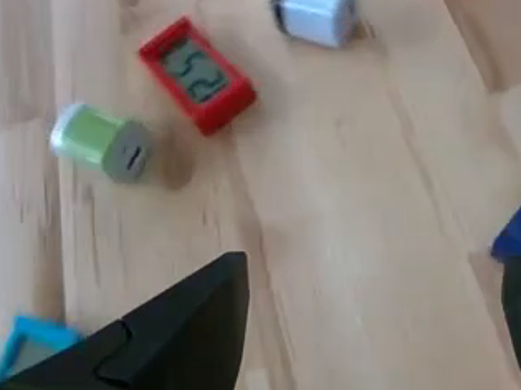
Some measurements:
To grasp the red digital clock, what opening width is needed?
3.4 centimeters.
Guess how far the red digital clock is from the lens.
27.7 centimeters.
